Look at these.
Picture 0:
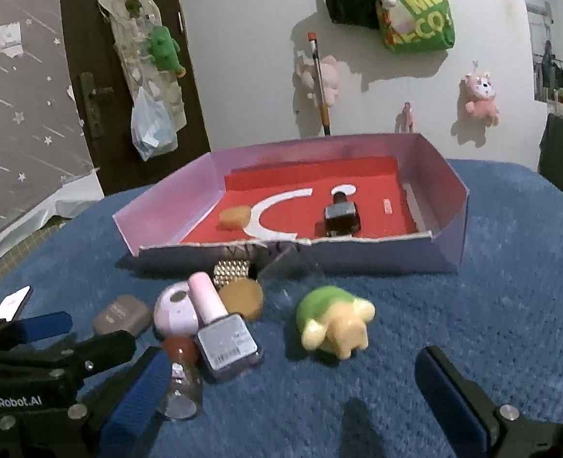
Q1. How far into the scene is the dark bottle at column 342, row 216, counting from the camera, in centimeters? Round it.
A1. 28 centimeters

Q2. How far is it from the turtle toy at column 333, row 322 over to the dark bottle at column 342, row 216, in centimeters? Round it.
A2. 14 centimeters

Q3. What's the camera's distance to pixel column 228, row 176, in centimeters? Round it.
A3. 45 centimeters

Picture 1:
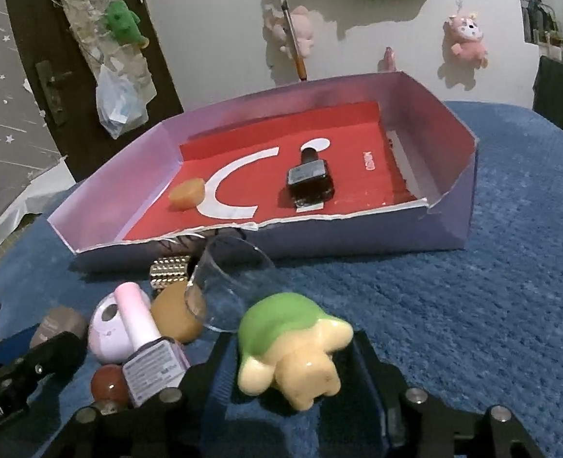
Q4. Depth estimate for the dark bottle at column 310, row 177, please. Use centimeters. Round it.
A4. 22 centimeters

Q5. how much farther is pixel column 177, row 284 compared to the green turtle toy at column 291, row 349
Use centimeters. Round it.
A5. 7 centimeters

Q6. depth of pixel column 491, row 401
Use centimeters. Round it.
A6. 8 centimeters

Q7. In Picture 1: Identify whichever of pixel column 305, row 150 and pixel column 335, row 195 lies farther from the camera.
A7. pixel column 305, row 150

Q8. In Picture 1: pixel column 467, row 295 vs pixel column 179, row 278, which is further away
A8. pixel column 179, row 278

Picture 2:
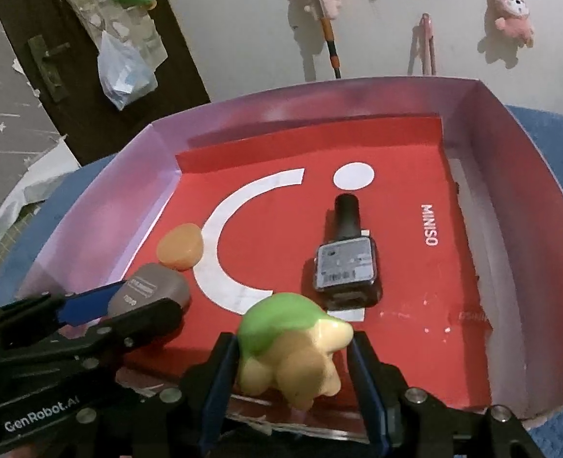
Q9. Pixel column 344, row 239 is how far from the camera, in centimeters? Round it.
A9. 16 centimeters

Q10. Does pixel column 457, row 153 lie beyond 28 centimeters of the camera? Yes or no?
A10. no

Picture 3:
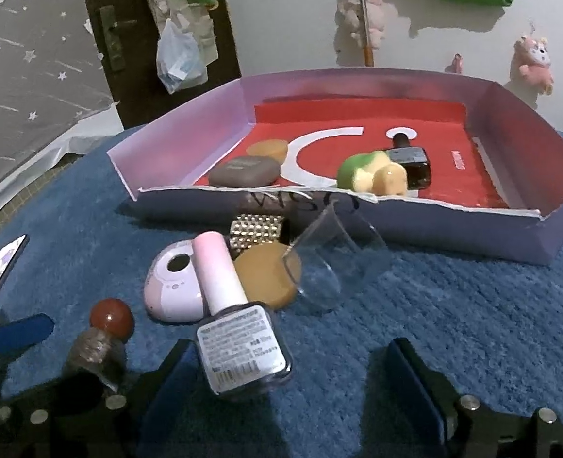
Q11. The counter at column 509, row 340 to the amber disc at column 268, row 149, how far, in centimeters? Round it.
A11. 24 centimeters

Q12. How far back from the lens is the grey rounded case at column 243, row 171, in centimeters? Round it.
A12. 22 centimeters

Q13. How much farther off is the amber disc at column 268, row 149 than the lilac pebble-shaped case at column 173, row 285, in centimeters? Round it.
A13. 13 centimeters

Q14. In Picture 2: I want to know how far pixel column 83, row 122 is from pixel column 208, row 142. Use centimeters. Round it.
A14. 80 centimeters

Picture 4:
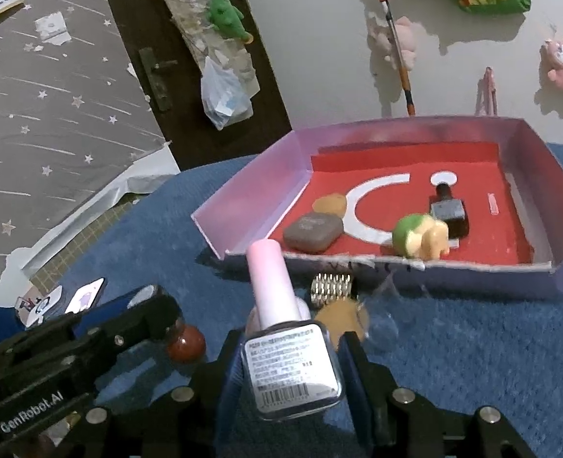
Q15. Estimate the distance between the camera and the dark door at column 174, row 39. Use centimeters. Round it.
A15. 94 centimeters

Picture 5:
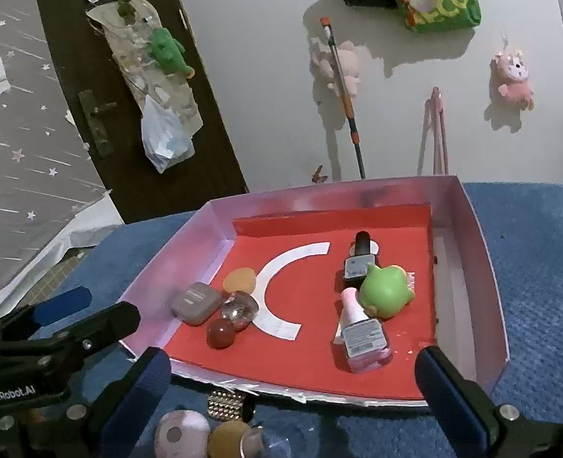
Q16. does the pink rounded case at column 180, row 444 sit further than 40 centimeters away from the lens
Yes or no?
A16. no

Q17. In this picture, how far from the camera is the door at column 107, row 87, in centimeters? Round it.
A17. 87 centimeters

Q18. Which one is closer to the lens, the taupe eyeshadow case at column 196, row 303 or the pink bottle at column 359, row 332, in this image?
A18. the pink bottle

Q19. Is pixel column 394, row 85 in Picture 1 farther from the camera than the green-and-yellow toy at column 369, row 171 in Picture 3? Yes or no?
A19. yes

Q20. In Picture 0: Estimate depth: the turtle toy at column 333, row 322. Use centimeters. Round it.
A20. 16 centimeters

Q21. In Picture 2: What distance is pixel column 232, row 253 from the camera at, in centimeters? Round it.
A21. 21 centimeters

